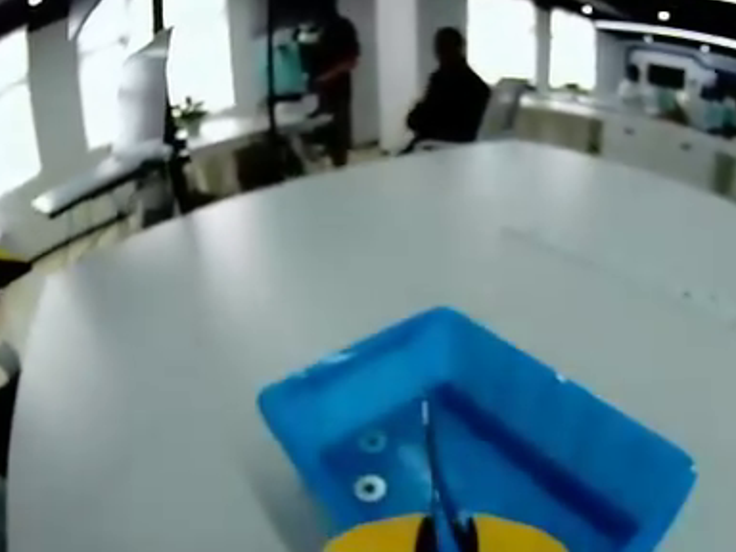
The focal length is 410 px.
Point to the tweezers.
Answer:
(436, 480)

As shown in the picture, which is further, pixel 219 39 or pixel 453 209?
pixel 219 39

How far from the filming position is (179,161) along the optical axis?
756 millimetres

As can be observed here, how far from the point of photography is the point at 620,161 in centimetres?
218.0

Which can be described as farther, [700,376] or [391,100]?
[391,100]

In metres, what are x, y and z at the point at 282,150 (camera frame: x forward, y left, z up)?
(2.012, 0.457, 0.650)

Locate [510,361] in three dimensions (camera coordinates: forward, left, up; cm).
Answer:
(19.5, -7.3, -4.4)

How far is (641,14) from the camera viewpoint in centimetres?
389.7

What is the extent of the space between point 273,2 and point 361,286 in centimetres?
161.4

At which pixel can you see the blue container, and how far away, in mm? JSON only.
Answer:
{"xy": [315, 403], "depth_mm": 206}

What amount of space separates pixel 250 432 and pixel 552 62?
6.277 m

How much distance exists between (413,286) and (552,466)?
0.220 m

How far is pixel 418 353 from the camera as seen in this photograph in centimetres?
23.5

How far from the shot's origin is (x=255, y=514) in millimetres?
180

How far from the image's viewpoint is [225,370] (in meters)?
0.290

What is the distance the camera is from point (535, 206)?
0.555 meters

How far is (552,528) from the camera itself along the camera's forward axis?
0.150m

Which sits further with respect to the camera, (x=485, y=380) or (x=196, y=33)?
(x=196, y=33)

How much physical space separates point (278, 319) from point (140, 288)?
0.225 meters
